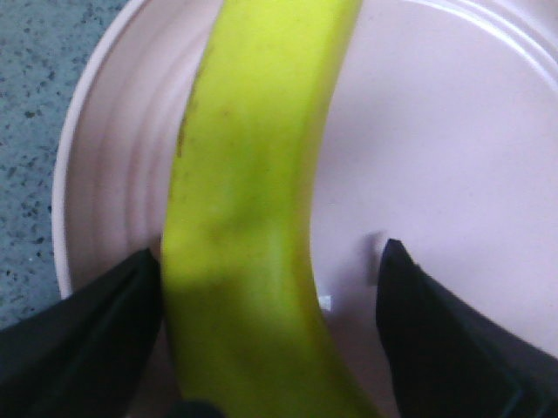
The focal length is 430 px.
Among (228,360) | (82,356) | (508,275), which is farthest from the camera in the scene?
(508,275)

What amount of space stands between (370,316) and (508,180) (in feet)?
0.226

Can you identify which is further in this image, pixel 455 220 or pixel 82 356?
pixel 455 220

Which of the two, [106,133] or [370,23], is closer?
[106,133]

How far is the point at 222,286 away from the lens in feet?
0.328

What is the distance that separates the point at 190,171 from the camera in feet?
0.341

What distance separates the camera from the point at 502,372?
0.224ft

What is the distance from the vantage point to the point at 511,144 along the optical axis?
15.4cm

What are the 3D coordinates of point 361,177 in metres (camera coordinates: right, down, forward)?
(0.029, -0.004, 0.150)

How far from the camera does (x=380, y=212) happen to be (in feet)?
0.485

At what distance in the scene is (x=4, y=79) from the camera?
151 mm

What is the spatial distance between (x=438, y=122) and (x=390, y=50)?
32 millimetres

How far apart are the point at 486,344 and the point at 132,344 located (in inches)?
2.89

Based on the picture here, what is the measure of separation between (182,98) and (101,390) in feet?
0.297

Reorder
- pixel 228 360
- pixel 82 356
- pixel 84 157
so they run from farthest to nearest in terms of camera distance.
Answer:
1. pixel 84 157
2. pixel 228 360
3. pixel 82 356

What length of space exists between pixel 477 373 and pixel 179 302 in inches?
2.57

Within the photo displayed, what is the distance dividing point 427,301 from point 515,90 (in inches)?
4.00

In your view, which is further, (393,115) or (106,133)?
(393,115)

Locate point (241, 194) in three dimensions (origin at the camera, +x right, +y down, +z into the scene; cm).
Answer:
(-0.9, 0.1, 10.2)

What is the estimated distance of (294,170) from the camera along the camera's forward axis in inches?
4.16

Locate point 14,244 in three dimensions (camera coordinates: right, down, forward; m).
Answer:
(-0.086, 0.018, 0.140)

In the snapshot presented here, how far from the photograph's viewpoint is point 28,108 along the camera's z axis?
0.491 ft

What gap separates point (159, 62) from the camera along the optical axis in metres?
0.133
